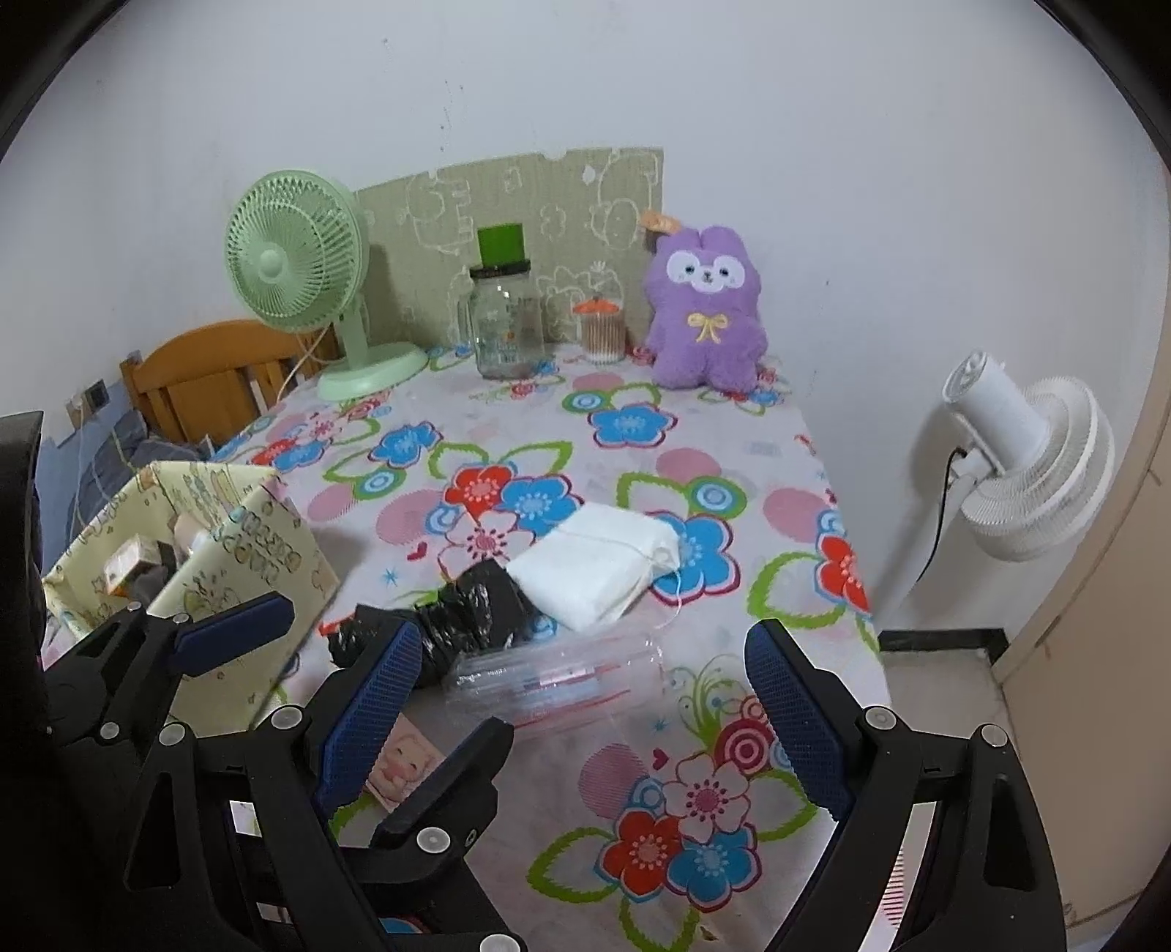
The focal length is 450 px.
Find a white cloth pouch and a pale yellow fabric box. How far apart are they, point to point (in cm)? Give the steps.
White cloth pouch: at (599, 560), depth ≈ 24.8 cm
Pale yellow fabric box: at (262, 547), depth ≈ 20.1 cm
Gap across the image ≈ 18.5 cm
Depth gap = 24.8 - 20.1 = 4.7 cm
Straight-line distance = √(gap across the image² + depth gap²) = √(18.5² + 4.7²) = 19.1 cm
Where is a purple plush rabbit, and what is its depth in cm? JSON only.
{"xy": [701, 282], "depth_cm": 44.4}
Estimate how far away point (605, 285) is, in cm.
56.6
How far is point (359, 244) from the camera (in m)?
0.399
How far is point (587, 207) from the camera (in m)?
0.502
